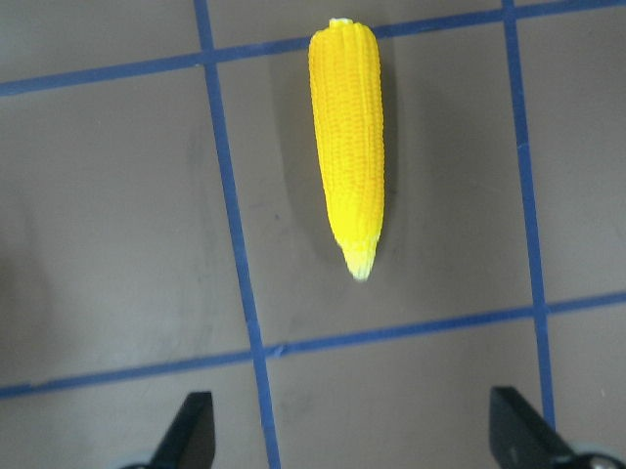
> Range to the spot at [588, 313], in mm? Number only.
377
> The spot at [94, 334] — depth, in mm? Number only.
369
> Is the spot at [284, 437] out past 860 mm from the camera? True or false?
false
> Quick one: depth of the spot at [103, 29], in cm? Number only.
34.4
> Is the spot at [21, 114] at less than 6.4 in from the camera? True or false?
false
